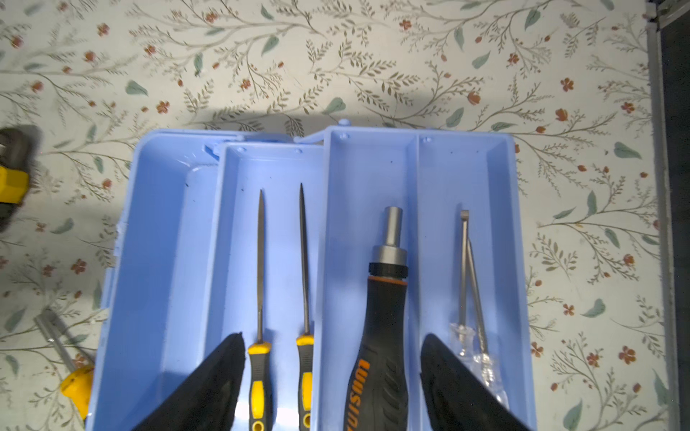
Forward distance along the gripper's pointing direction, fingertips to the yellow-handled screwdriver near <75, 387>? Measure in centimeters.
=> ~8.0 cm
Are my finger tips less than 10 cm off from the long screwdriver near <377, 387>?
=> yes
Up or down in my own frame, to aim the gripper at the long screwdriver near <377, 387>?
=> down
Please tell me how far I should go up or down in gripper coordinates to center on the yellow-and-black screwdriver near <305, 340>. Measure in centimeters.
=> 7.5 cm down
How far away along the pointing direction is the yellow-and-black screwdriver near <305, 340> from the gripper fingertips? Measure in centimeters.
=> ~5.9 cm
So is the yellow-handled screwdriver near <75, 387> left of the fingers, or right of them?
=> left
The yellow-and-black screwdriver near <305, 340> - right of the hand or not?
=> no
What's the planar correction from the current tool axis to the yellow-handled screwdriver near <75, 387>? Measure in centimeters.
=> 25.1 cm left and 16.5 cm down
